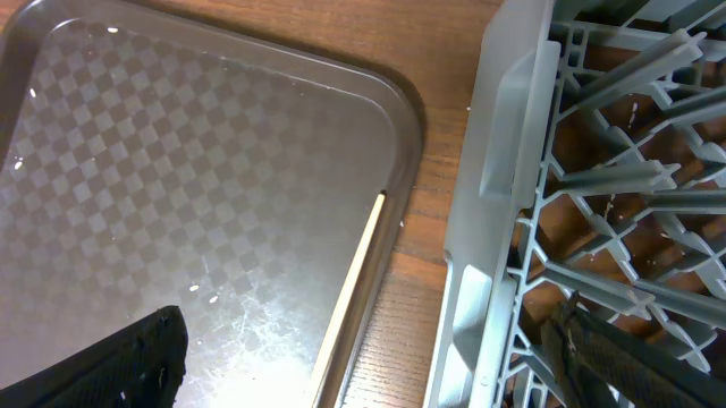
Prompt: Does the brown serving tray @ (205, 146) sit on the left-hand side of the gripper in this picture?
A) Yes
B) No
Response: A

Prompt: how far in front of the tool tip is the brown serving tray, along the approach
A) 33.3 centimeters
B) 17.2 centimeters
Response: B

